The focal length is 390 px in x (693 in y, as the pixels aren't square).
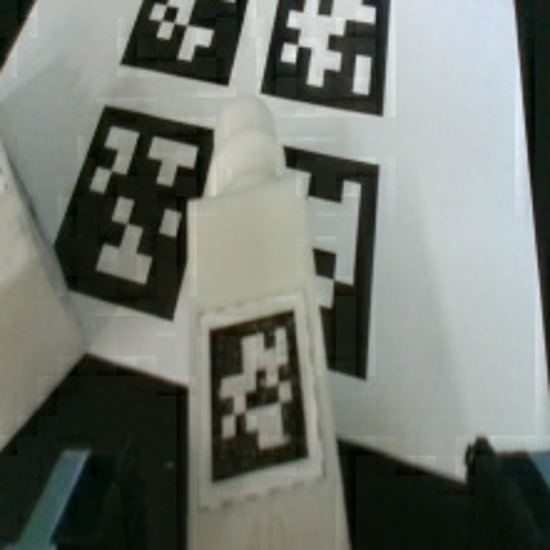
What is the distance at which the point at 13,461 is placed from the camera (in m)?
0.114

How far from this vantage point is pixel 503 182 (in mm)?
134

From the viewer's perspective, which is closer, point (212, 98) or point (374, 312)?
point (374, 312)

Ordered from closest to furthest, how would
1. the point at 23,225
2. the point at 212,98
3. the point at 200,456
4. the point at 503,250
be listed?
the point at 200,456 < the point at 23,225 < the point at 503,250 < the point at 212,98

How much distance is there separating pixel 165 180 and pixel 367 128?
0.075 metres

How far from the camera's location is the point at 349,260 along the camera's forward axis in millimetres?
128

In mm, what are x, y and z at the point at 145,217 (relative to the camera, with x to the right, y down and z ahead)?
(-46, -11, 140)

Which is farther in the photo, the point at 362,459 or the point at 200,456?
the point at 362,459

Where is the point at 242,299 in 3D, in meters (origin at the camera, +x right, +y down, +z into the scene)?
(-0.008, 0.003, 0.092)

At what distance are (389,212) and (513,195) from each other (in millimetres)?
42

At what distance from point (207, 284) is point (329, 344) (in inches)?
1.67

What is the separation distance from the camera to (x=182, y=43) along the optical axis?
169 mm

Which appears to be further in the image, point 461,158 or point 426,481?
point 461,158

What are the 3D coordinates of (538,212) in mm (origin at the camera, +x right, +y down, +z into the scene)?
(87, -12, 129)

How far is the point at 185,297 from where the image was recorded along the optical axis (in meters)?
0.128

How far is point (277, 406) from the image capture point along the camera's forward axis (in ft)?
0.272

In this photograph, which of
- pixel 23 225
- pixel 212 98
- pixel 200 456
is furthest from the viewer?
pixel 212 98

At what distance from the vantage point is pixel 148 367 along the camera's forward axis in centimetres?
12.1

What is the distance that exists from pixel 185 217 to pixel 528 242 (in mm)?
114

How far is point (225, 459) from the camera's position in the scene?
80mm

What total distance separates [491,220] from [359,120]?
0.161 feet

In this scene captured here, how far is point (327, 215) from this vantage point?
0.134 m

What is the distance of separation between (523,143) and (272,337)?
108 mm
